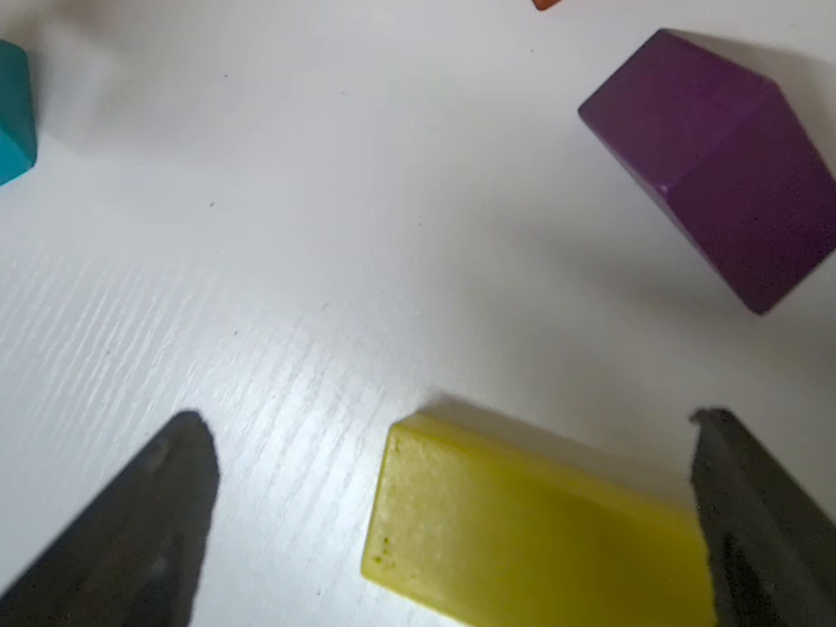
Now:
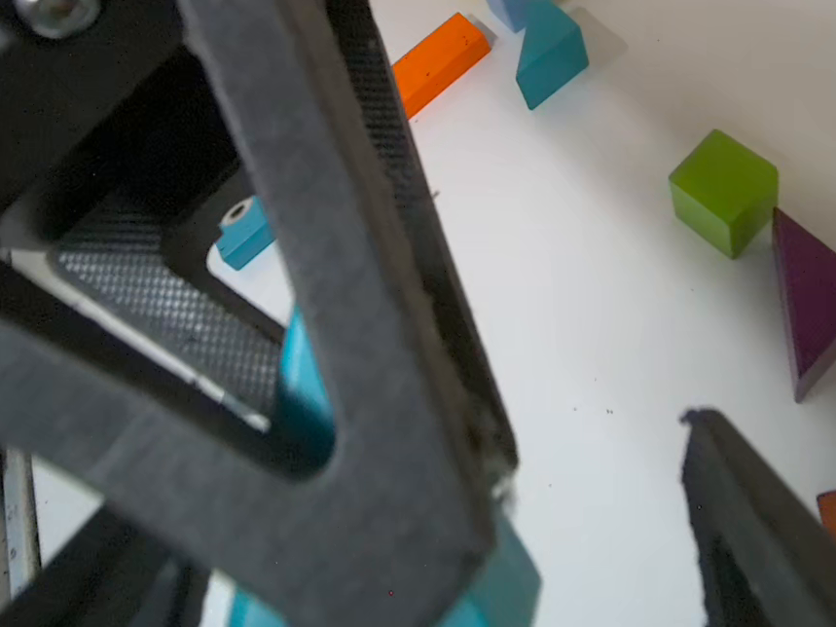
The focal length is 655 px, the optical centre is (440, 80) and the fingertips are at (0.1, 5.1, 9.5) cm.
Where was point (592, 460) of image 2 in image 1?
[259, 25]
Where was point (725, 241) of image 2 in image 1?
out of view
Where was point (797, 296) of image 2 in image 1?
out of view
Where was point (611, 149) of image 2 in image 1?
out of view
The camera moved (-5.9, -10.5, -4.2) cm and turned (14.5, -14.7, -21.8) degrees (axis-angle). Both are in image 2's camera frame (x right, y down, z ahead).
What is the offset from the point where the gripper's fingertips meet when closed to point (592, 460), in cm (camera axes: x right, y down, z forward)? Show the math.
Match in image 1: (259, 25)
Lens distortion: small, but non-square pixels can throw off triangulation
Depth by eye ≈ 24.3 cm
Right of the camera ≈ 5.6 cm
Down from the camera ≈ 13.2 cm
From the fingertips = (right, down, depth) - fingertips = (5.6, 13.2, 24.3) - (0.1, 5.1, 9.5) = (5.5, 8.1, 14.8) cm
Would closing now pinch that exact spot? no
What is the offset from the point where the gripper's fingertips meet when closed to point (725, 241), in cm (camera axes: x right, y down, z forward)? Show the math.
Match in image 1: out of view, so can't triangulate
Depth by eye ≈ 26.1 cm
Right of the camera ≈ 11.3 cm
Down from the camera ≈ 6.0 cm
From the fingertips = (right, down, depth) - fingertips = (11.3, 6.0, 26.1) - (0.1, 5.1, 9.5) = (11.2, 0.9, 16.6) cm
Would closing now pinch that exact spot? no
